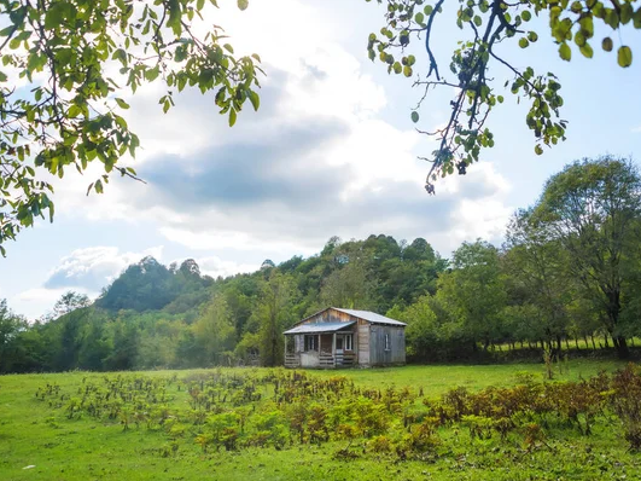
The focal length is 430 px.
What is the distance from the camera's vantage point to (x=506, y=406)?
9606 mm

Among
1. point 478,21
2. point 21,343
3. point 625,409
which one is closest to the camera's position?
point 478,21

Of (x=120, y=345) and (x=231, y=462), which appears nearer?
(x=231, y=462)

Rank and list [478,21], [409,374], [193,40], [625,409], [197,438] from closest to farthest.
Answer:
[193,40]
[478,21]
[625,409]
[197,438]
[409,374]

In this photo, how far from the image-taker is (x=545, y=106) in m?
4.37

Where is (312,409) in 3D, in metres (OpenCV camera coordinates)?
(-0.24, 4.84, 12.30)

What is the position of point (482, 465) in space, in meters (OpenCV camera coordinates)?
(2.75, 3.83, 7.25)

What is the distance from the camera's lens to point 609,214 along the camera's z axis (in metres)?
25.9

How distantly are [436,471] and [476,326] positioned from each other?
28932 millimetres

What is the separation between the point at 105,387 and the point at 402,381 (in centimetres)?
1421

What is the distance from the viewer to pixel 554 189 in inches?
1090

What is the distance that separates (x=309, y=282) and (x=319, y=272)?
8.58 ft

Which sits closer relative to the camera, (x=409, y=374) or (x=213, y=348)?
(x=409, y=374)

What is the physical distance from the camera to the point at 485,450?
8.11 m

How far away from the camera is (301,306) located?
5603 centimetres

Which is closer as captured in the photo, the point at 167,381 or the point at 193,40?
the point at 193,40

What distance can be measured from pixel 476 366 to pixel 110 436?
86.1 ft

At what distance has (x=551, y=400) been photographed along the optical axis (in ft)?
32.1

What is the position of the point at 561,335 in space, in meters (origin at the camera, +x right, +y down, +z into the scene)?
(18.87, 7.41, 33.28)

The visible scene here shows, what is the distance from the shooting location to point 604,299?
1003 inches

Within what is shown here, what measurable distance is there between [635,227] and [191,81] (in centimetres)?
2853

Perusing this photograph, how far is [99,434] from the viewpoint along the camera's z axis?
38.3 feet

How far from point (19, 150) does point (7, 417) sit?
12.5 meters
